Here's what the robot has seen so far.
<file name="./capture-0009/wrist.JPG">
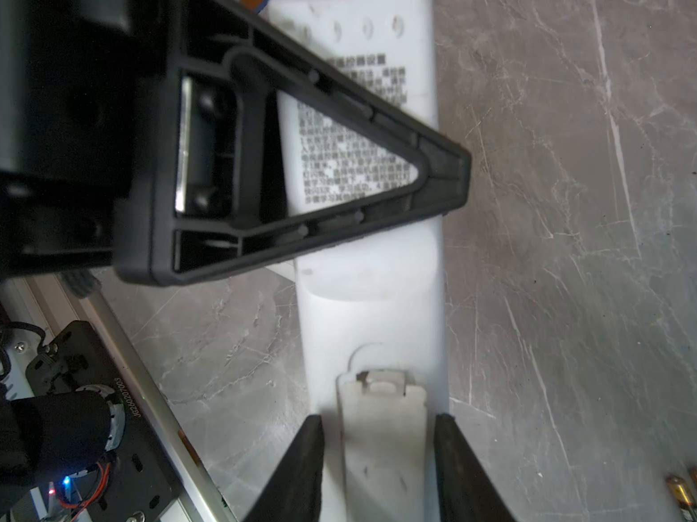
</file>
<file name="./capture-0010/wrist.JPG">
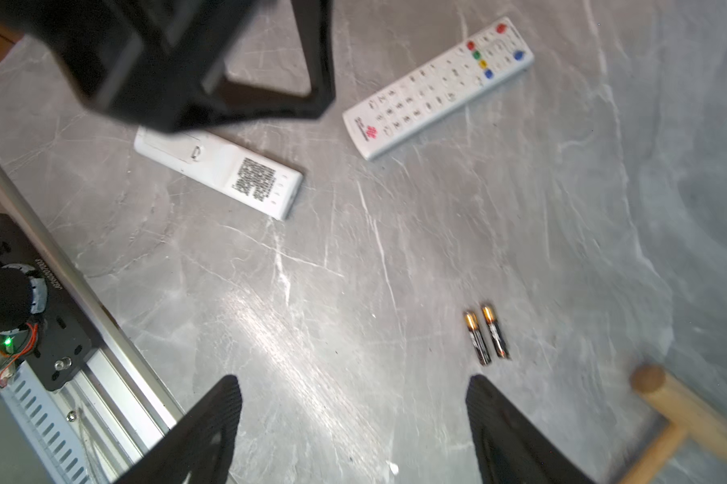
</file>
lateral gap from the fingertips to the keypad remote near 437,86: 78 mm right
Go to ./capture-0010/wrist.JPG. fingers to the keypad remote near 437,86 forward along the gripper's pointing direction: 225 mm
